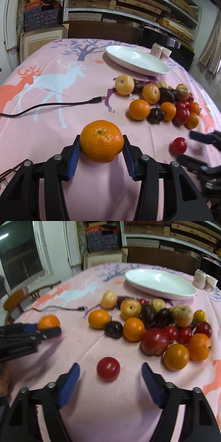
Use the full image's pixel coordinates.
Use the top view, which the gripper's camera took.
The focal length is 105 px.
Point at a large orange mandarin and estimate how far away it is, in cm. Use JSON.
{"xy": [102, 144], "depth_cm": 9.0}
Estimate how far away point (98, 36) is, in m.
0.982
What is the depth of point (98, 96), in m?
0.207
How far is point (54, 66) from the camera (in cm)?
25.7
